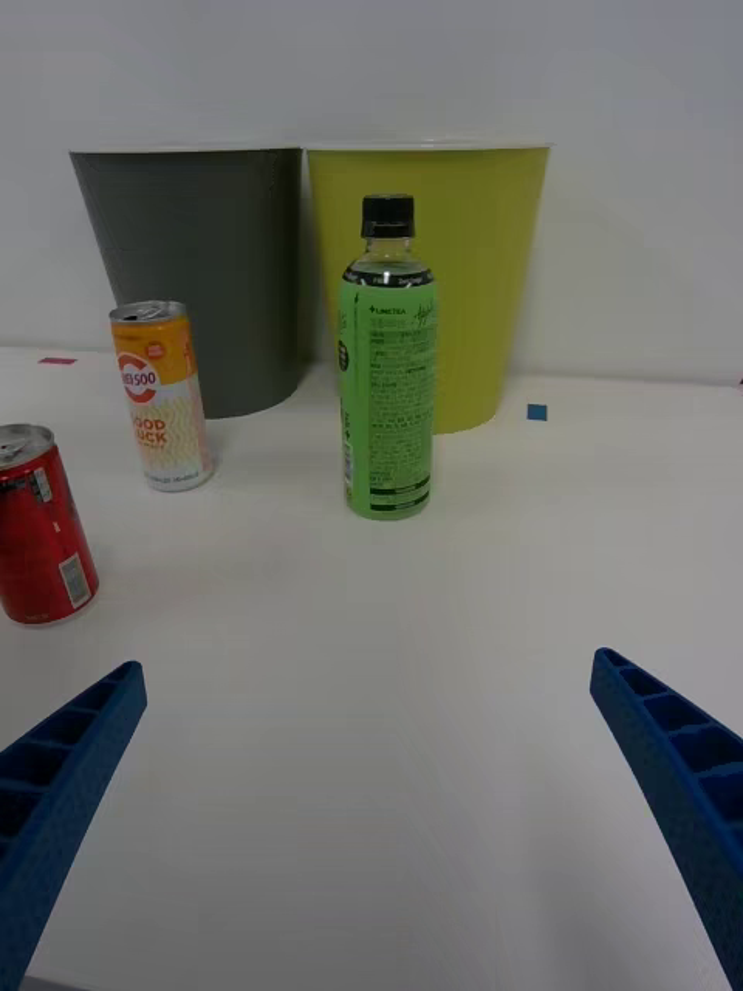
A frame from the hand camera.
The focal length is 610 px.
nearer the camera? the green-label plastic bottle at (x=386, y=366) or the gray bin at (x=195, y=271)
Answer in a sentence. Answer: Depth-wise, of the green-label plastic bottle at (x=386, y=366) and the gray bin at (x=195, y=271), the nearer is the green-label plastic bottle.
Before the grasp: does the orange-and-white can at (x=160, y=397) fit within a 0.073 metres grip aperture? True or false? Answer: True.
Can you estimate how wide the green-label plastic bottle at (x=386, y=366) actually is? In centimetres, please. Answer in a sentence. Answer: The estimated width of the green-label plastic bottle at (x=386, y=366) is 6.2 centimetres.
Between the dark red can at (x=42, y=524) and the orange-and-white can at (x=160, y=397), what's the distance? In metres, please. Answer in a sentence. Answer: The actual distance between the dark red can at (x=42, y=524) and the orange-and-white can at (x=160, y=397) is close to 0.142 metres.
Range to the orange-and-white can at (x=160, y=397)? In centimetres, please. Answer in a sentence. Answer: The range from the camera to the orange-and-white can at (x=160, y=397) is 42.7 centimetres.
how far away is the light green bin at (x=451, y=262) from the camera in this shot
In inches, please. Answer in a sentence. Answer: The depth of the light green bin at (x=451, y=262) is 18.1 inches.
